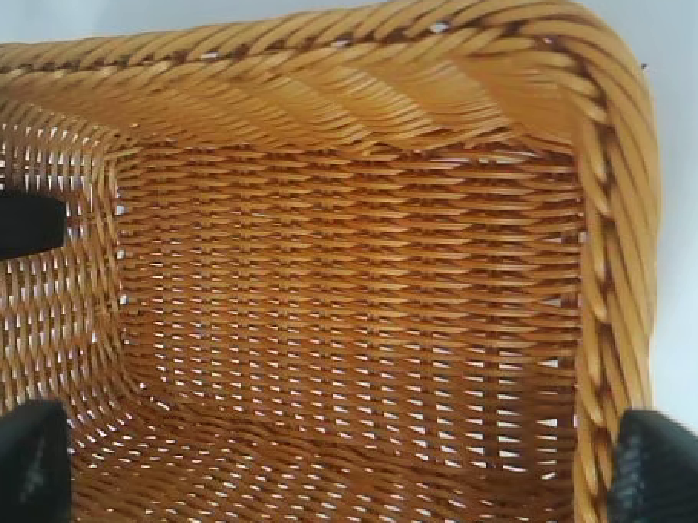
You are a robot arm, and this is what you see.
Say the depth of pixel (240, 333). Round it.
Around 40 cm.

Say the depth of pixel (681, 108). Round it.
Around 27 cm.

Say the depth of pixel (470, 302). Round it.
Around 32 cm.

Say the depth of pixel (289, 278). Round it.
Around 37 cm.

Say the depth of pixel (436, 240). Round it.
Around 32 cm.

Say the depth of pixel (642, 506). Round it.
Around 11 cm.

